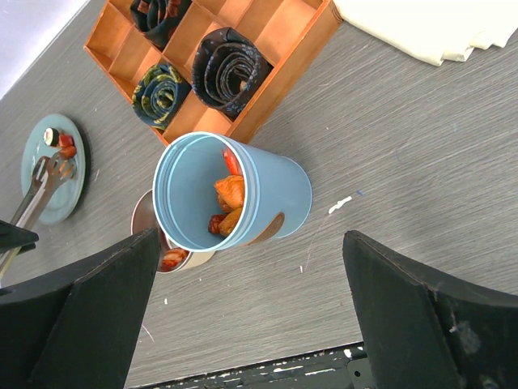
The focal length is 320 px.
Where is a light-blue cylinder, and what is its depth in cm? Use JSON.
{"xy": [191, 164], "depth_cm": 32.1}
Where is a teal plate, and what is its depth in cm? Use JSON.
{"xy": [61, 204], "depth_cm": 61.7}
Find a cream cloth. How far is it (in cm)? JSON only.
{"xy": [435, 32], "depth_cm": 30.9}
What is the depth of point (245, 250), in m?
0.429
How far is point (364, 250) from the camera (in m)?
0.119
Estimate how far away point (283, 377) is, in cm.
39.7
